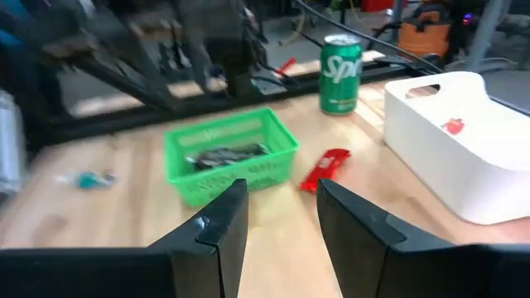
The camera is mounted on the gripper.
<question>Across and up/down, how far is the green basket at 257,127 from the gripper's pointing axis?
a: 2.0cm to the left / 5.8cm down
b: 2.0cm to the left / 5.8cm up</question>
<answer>a</answer>
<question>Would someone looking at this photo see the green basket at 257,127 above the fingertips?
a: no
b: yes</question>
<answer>b</answer>
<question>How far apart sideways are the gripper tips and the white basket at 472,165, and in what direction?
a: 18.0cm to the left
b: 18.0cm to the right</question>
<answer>b</answer>
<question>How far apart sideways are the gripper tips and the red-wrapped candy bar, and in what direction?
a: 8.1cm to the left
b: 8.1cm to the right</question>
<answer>b</answer>
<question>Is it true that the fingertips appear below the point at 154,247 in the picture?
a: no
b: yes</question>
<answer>a</answer>
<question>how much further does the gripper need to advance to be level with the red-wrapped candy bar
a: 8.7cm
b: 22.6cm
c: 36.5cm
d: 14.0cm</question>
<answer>b</answer>
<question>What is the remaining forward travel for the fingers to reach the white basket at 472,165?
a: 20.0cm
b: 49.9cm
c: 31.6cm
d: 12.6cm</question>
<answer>d</answer>
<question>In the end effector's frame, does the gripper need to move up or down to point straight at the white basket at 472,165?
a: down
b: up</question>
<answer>a</answer>
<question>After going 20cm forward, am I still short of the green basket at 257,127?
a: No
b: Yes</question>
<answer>b</answer>
